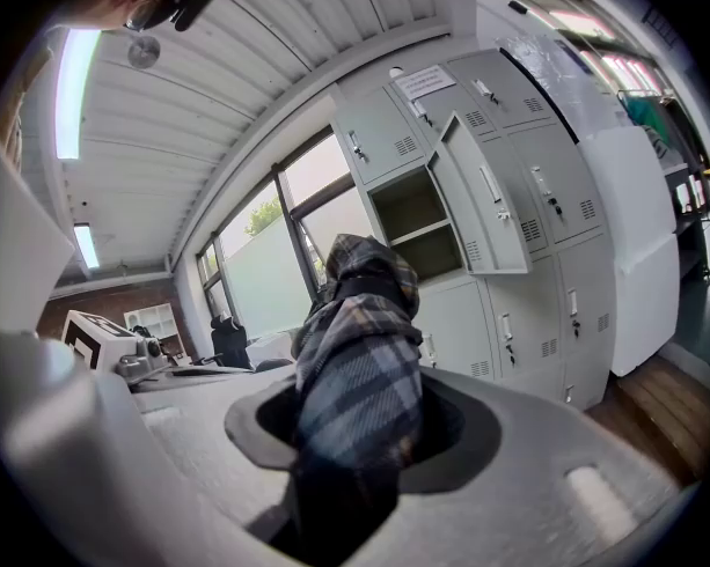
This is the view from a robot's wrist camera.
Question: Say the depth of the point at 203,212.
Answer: 2.03 metres

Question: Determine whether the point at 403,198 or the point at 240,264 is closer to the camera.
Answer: the point at 403,198

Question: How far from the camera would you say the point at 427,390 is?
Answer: 0.07 metres

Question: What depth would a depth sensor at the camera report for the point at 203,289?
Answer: 2.88 metres

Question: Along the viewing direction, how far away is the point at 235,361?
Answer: 1.76 metres

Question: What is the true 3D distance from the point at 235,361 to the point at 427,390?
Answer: 2.40 metres

